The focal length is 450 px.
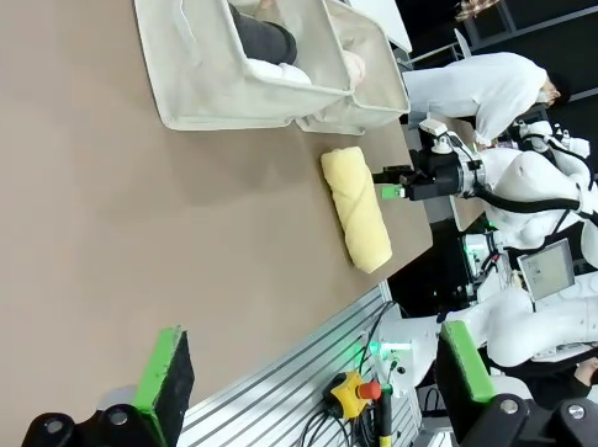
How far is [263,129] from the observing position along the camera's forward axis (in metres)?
0.677

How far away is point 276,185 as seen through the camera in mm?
671

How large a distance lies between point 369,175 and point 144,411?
0.698 meters

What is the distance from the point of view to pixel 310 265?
0.697 metres

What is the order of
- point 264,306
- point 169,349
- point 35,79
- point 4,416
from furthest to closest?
point 264,306 → point 35,79 → point 4,416 → point 169,349

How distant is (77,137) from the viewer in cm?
40.8

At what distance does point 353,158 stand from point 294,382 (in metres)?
0.434

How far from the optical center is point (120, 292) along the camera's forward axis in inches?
16.36

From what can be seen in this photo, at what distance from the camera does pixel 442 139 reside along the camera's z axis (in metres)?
0.790

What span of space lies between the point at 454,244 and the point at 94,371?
185.9 centimetres

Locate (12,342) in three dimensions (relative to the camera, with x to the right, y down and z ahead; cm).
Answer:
(-24.0, 10.1, 31.2)

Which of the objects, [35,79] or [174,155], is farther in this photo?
[174,155]

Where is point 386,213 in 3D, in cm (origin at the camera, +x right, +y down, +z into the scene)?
(19.7, -2.2, 99.6)

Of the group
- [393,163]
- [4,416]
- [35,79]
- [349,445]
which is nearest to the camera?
[4,416]

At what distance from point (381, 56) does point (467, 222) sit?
1.479 m

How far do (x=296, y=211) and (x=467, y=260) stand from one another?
5.105ft

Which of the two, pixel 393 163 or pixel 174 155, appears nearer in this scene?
pixel 174 155

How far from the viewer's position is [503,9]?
12.815ft

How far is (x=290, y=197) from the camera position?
698mm

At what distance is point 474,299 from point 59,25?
2.050 m

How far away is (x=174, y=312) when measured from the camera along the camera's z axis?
46.4cm

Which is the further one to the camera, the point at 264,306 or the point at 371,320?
the point at 371,320

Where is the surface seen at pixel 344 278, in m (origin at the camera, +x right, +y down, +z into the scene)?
(0.079, 0.097, 0.772)
